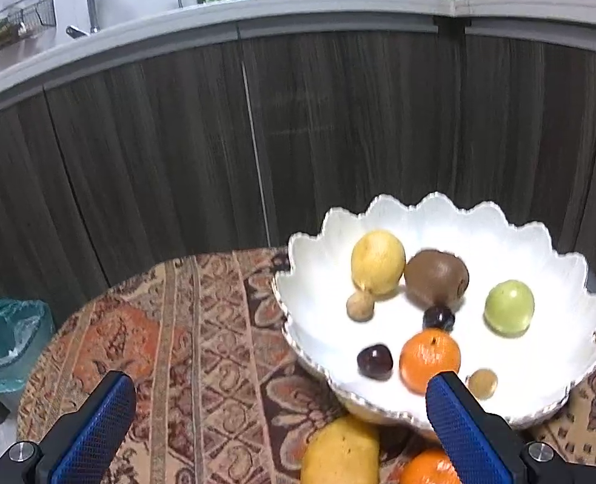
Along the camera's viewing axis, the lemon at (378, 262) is 13.1 inches out.
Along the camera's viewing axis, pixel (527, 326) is 11.0 inches out.
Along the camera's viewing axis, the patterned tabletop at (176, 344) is 12.9 inches out.
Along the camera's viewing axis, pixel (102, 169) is 26.5 inches out.
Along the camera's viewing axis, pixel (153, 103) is 24.9 inches out.
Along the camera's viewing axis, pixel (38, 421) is 9.4 inches out.
